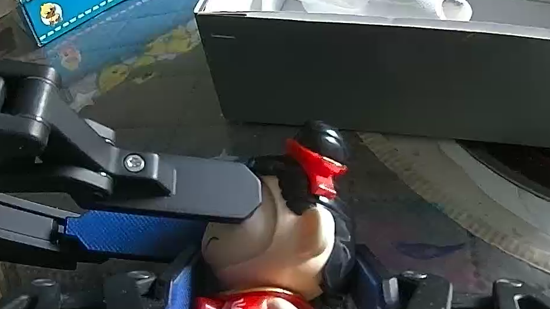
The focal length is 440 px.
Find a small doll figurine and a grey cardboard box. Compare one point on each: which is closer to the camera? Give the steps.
Small doll figurine: at (291, 252), depth: about 12.0 cm
Grey cardboard box: at (513, 75), depth: about 17.8 cm
Depths: 12.0 < 17.8
Closer: small doll figurine
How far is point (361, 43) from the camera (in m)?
0.188
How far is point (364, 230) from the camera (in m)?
0.187
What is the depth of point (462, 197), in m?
0.192
